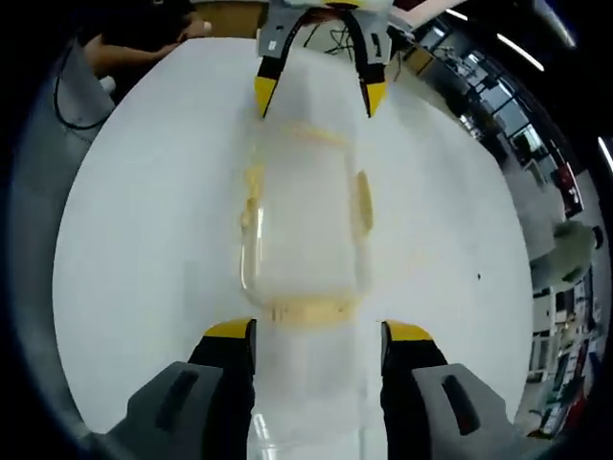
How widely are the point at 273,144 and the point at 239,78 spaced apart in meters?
0.150

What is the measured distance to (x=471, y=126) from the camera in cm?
277.8

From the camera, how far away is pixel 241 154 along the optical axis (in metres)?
0.178

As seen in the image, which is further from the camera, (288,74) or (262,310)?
(288,74)

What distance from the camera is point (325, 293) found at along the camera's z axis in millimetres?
162

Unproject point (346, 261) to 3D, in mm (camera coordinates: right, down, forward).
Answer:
(28, 25, 179)

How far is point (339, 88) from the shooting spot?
281 mm

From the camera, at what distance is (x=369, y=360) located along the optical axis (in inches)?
6.09

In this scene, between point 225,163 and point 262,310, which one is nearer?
point 262,310

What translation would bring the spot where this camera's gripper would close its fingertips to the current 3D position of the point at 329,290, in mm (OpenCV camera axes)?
(0, -7, 37)

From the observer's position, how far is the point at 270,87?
0.511ft

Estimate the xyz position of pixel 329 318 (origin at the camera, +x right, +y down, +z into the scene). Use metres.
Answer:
(0.012, 0.070, 0.157)

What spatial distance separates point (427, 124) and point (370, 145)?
251 mm

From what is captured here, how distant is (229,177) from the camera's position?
0.547 feet

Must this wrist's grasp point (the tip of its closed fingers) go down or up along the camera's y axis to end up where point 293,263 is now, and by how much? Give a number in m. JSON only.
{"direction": "up", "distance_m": 0.031}

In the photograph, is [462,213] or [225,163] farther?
[462,213]

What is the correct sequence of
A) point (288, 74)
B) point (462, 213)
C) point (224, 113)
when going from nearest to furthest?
point (224, 113)
point (288, 74)
point (462, 213)

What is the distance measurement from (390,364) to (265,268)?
0.375 feet

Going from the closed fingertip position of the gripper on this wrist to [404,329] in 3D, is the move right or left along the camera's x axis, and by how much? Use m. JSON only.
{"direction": "right", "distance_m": 0.034}

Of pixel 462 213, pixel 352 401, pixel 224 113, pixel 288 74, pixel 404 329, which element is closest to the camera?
pixel 404 329

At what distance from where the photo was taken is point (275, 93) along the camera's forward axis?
0.224 meters

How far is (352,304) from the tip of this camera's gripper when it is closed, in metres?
0.046

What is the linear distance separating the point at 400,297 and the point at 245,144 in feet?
0.727

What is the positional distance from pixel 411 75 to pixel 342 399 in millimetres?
4825

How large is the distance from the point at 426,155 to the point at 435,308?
0.252 m

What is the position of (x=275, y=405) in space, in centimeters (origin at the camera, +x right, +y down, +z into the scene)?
(-3.2, 14.0, 11.8)

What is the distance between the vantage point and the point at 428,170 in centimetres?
28.3
